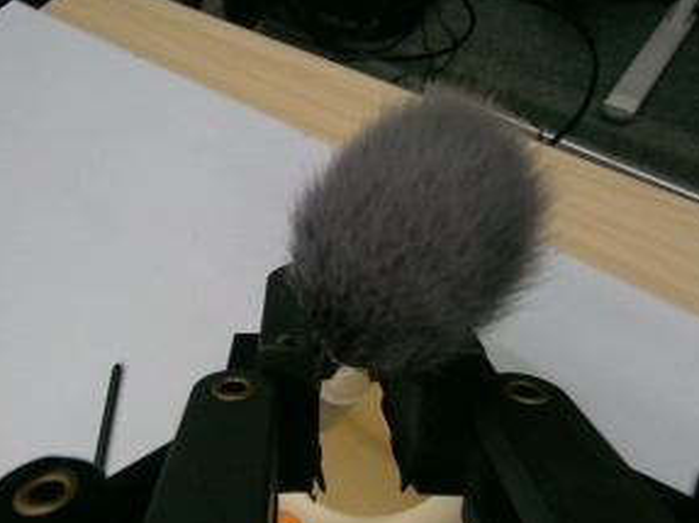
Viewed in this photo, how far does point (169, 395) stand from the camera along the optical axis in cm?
30.4

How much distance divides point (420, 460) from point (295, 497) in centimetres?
12.4

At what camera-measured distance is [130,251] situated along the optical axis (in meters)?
0.36

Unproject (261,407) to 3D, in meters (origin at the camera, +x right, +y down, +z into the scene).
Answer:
(-0.011, 0.019, 0.067)

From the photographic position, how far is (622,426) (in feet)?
0.94

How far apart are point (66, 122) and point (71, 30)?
13.3 cm

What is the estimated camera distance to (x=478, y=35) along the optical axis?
1.46m

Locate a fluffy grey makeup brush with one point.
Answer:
[417,249]

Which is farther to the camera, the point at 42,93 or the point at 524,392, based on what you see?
the point at 42,93

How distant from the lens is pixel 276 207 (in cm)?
36.7

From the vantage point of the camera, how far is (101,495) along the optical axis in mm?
55

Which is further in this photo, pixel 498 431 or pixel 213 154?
pixel 213 154

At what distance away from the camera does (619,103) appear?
126.5 cm

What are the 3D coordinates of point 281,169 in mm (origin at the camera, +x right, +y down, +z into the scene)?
(-51, -68, 384)

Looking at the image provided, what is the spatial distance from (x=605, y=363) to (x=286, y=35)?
136.4cm

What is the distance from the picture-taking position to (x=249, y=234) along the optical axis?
1.173 feet

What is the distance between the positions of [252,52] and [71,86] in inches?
6.59

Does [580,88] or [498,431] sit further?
[580,88]
